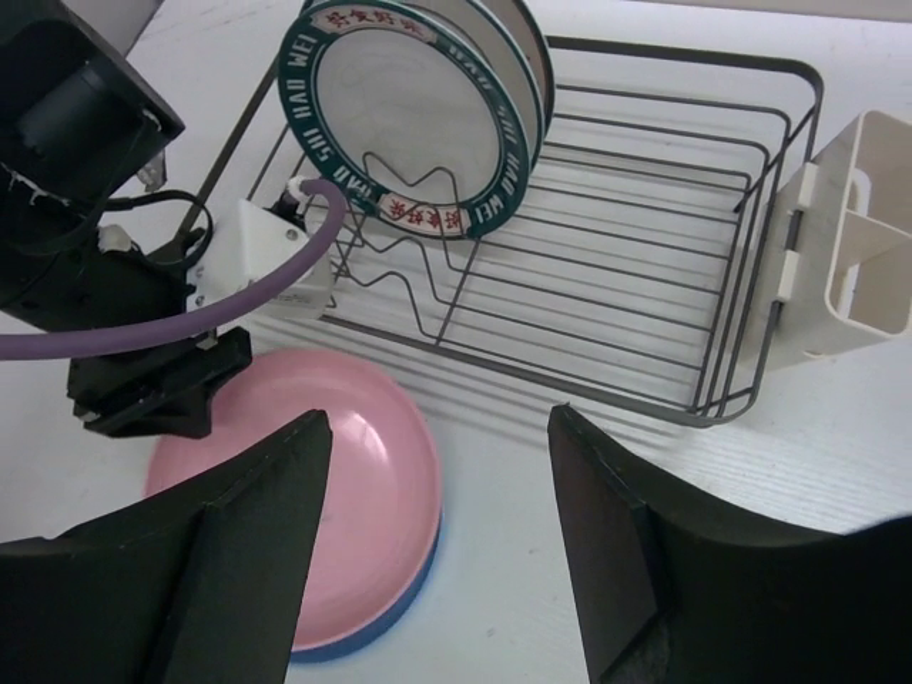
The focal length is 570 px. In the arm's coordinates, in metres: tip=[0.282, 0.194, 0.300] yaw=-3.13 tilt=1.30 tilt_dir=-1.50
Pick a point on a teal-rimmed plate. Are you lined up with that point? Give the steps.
Teal-rimmed plate: pixel (415, 120)
Going straight down, the gripper lands at: (532, 523)
Error right in the picture ≈ -0.056 m
Error up in the picture ≈ 0.268 m
Picture right, in the arm's axes = (cos(yaw), sin(yaw)) = (cos(-3.13), sin(-3.13)) = (-1.000, -0.012)
Picture up, in the arm's axes = (-sin(yaw), cos(yaw)) = (0.012, -1.000)
Move = error right · picture right + error up · picture up = -0.056 · (-1.000, -0.012) + 0.268 · (0.012, -1.000) = (0.059, -0.267) m
New position = tip + move = (0.282, 0.194) + (0.059, -0.267) = (0.341, -0.073) m
Length of the move = √(0.059² + (-0.267)²) = 0.273 m
Lined up (within 0.02 m)? 0.273 ≥ 0.02, so no
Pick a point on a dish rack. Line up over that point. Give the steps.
Dish rack: pixel (670, 257)
Going straight down, the gripper lands at: (532, 523)
Error right in the picture ≈ 0.122 m
Error up in the picture ≈ 0.197 m
Picture right, in the arm's axes = (cos(yaw), sin(yaw)) = (cos(-3.13), sin(-3.13)) = (-1.000, -0.012)
Picture up, in the arm's axes = (-sin(yaw), cos(yaw)) = (0.012, -1.000)
Move = error right · picture right + error up · picture up = 0.122 · (-1.000, -0.012) + 0.197 · (0.012, -1.000) = (-0.120, -0.198) m
New position = tip + move = (0.282, 0.194) + (-0.120, -0.198) = (0.162, -0.004) m
Length of the move = √((-0.120)² + (-0.198)²) = 0.232 m
Lined up before the move (within 0.02 m)? 0.232 ≥ 0.02, so no
